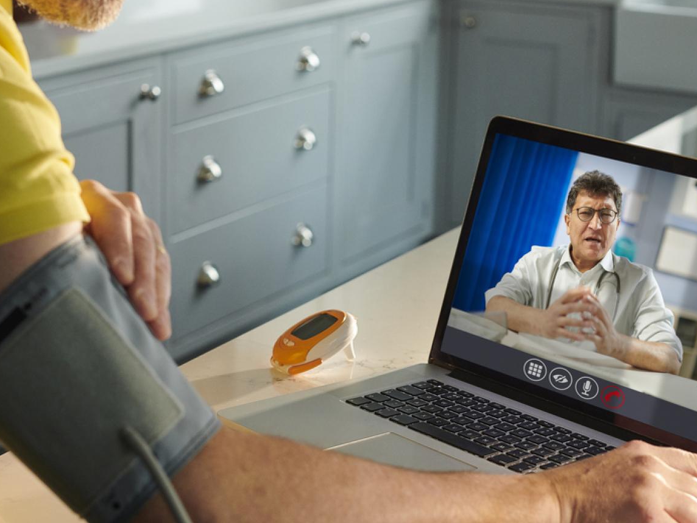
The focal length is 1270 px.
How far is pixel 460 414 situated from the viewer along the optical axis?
3.95 feet

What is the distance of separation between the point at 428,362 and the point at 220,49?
1.94 m

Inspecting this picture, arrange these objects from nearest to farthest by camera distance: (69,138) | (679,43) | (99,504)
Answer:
(99,504) < (69,138) < (679,43)

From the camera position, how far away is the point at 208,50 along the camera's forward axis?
3073 mm

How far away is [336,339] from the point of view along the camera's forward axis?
1.32 metres

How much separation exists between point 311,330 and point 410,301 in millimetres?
241

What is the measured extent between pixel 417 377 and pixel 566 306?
0.19 meters

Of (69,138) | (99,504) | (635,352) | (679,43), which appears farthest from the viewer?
(679,43)

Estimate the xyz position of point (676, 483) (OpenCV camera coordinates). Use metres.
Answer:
(0.25, 0.17, 0.96)

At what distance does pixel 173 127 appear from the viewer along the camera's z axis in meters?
3.01

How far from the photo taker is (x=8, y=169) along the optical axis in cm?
75

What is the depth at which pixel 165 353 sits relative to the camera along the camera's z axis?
817mm

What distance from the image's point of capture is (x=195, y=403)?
2.63 ft

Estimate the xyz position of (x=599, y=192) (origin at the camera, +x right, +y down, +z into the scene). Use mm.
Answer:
(235, -65, 1188)

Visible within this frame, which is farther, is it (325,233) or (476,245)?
(325,233)

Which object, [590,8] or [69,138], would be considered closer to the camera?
[69,138]

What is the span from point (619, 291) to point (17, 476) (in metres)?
0.56

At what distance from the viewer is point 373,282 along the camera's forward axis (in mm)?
1614

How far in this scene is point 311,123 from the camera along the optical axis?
140 inches

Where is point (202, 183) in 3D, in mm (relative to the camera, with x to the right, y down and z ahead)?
(-362, -193, 3171)

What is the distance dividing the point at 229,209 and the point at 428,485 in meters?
2.45

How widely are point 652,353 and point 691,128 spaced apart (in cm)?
121

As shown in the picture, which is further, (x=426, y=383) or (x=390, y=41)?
(x=390, y=41)
